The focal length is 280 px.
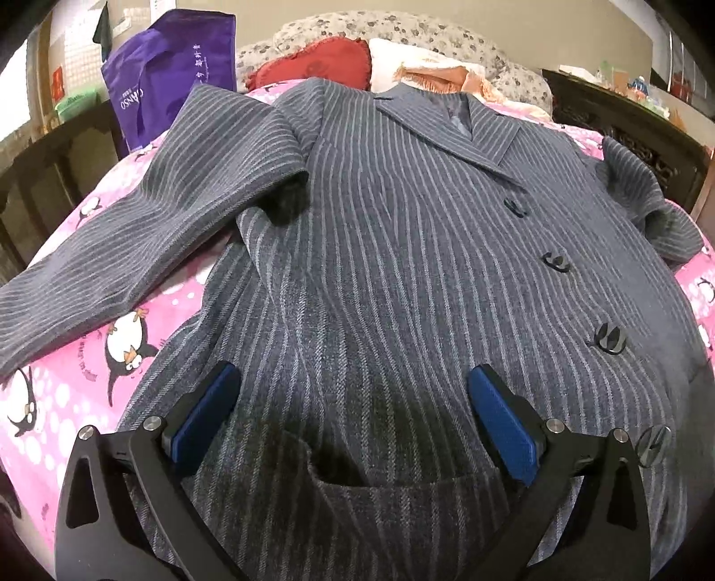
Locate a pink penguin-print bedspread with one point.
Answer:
(62, 393)

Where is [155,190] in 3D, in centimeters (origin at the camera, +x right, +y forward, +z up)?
(-17.2, 17.8, 8.7)

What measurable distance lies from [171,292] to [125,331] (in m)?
0.041

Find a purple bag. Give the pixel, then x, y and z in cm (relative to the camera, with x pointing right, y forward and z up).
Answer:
(169,89), at (-41.9, 38.4, 45.6)

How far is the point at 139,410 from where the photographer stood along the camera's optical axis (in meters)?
0.080

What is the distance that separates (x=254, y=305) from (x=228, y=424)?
0.058 m

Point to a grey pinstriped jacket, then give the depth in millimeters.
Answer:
(379, 250), 150 millimeters

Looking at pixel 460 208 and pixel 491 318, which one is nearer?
pixel 491 318

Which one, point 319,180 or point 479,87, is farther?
point 479,87

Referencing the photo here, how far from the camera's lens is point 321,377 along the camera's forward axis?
98 millimetres

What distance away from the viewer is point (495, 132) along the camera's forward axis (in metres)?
0.242

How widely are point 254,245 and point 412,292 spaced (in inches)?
3.28

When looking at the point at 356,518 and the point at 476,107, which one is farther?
the point at 476,107

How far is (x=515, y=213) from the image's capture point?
17.6 centimetres

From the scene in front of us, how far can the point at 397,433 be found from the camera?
0.091 meters

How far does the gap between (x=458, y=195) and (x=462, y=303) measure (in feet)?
0.317

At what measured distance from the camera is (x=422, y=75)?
0.600 meters

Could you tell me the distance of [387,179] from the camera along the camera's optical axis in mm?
190

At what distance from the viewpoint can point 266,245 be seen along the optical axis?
0.132 metres

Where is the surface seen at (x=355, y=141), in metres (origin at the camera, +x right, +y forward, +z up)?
(0.000, 0.219, 0.134)
